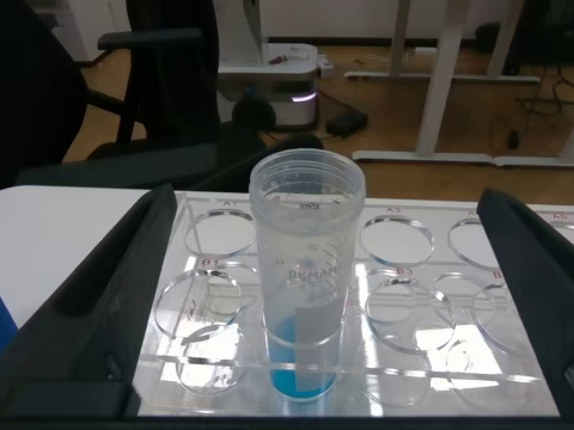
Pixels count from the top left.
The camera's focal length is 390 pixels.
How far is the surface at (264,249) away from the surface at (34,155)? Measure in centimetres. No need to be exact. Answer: Approx. 61 cm.
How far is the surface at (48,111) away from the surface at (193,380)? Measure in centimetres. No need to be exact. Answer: Approx. 66 cm.
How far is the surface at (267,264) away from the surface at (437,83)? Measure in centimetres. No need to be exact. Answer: Approx. 148 cm.
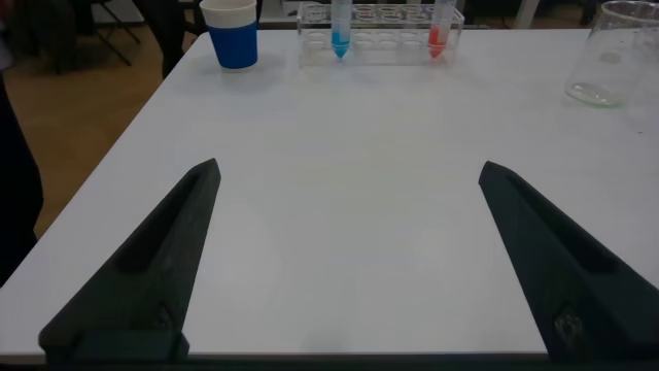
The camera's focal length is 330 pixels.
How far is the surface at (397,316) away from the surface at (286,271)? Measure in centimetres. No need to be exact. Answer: Approx. 9 cm.
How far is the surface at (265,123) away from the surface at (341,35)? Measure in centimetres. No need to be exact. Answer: Approx. 19 cm.
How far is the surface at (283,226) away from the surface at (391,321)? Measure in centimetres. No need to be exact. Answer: Approx. 12 cm.
